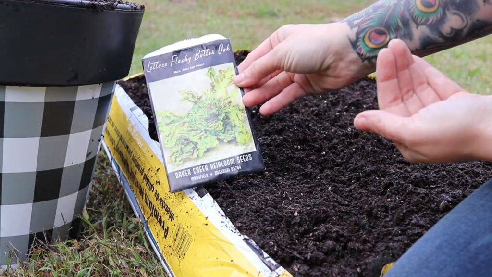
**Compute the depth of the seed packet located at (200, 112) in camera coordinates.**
62.0 cm

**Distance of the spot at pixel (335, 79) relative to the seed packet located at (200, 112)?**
12.8 cm

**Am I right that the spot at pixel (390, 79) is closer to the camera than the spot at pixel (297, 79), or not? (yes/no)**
Yes

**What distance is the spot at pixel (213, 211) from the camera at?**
57.2 cm

